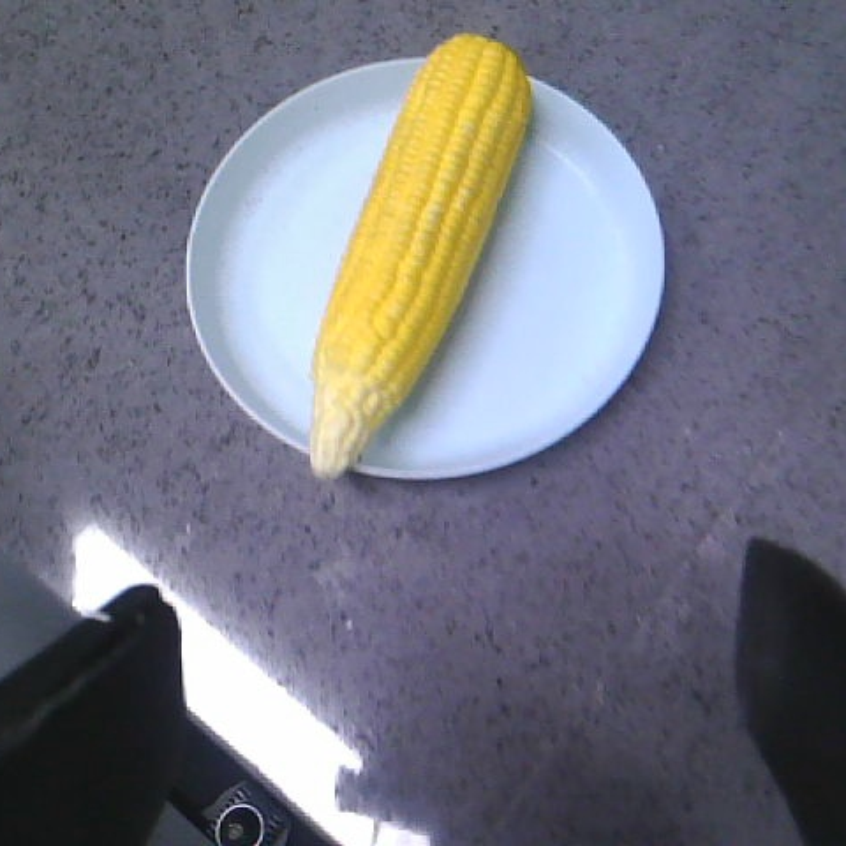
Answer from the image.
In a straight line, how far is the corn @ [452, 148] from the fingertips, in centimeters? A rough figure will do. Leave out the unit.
24
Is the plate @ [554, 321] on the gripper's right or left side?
right
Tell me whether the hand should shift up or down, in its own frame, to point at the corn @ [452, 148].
up
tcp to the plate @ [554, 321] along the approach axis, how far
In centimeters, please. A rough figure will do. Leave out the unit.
24
